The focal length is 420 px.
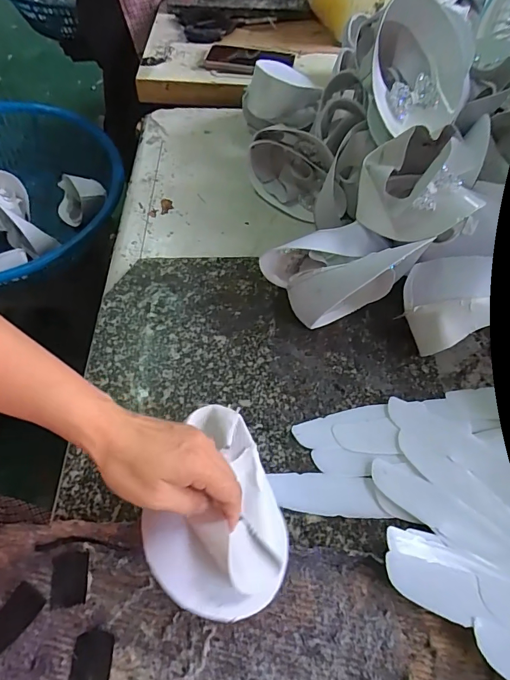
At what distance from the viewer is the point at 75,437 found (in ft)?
0.920

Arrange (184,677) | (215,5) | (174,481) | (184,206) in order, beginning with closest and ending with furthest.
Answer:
(174,481), (184,677), (184,206), (215,5)

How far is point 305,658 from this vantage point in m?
0.319

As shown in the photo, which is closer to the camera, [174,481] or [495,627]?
[174,481]

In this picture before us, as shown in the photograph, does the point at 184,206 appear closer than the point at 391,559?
No

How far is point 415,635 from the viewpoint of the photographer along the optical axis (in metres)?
0.329

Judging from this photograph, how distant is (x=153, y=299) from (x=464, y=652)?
443 mm

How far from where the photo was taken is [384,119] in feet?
1.708

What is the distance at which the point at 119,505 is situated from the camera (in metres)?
0.384

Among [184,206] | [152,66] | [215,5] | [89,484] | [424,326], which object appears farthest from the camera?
[215,5]

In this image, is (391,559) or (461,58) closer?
(391,559)

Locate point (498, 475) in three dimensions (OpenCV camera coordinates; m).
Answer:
(0.232, 0.129, 0.404)

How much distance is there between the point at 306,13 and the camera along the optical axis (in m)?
0.950

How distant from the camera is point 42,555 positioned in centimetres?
35.3

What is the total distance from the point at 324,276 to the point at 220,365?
0.485 feet

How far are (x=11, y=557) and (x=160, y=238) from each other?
0.407 m

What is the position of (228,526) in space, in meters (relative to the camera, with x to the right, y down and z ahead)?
(-0.019, 0.135, 0.305)

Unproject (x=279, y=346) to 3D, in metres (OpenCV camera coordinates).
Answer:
(0.028, 0.008, 0.477)

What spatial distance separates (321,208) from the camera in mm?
601

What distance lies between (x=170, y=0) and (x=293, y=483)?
3.620 feet

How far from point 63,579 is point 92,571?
23mm

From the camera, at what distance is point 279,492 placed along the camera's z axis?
39.2 cm

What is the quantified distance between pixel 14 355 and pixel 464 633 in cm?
38.9
